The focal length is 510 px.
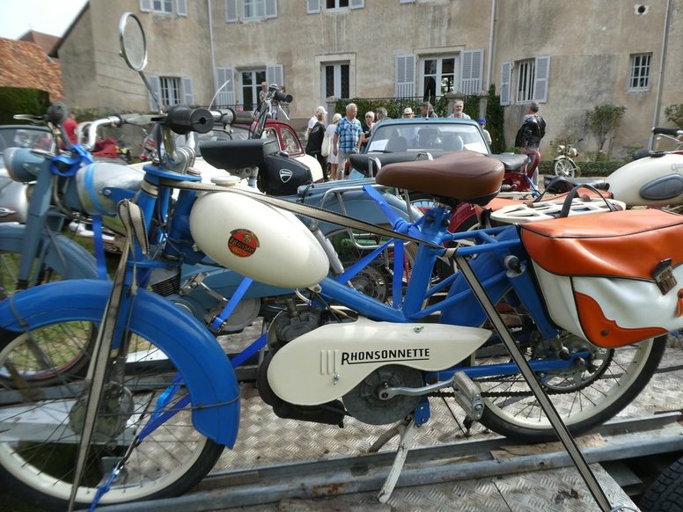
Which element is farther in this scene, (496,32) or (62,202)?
(496,32)

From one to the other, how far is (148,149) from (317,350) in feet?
3.65

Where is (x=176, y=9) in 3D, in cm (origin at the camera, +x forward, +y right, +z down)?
(1894, -618, -925)

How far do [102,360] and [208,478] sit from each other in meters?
0.65

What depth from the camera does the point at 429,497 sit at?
1867mm

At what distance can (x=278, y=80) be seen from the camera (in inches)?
751

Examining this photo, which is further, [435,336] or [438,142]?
[438,142]

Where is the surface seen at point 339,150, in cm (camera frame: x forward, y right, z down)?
(876, -4, -182)

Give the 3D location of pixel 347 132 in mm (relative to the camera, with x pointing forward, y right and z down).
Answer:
(8523, 96, -2084)

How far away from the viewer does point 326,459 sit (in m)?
2.02

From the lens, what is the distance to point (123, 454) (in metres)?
2.03

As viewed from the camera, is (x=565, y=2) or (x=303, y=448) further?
(x=565, y=2)

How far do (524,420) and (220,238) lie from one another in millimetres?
1531

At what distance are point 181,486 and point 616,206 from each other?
2.01m

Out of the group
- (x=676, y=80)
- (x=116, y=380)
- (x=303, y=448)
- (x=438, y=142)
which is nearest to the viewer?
(x=116, y=380)

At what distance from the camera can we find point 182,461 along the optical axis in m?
1.95

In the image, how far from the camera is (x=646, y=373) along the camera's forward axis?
2.20 metres

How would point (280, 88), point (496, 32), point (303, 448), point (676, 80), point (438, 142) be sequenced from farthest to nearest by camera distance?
point (496, 32) > point (676, 80) > point (438, 142) > point (280, 88) > point (303, 448)

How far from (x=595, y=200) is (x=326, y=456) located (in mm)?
1642

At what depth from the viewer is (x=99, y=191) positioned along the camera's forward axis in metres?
2.06

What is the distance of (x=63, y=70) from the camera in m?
19.5

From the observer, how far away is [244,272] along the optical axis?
164cm

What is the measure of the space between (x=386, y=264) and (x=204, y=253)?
1858mm
